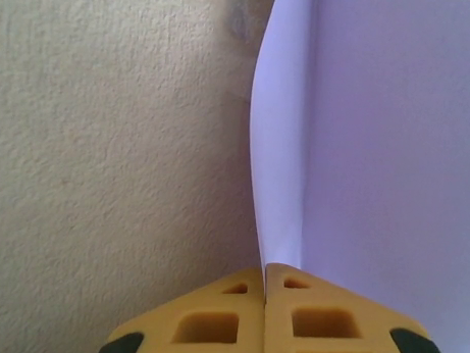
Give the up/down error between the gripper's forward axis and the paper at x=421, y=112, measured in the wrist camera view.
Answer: You need 0.035 m up.
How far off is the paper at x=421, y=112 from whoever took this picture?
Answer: 0.096 m or so.
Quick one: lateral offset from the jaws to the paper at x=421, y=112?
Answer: Maybe 0.038 m right.
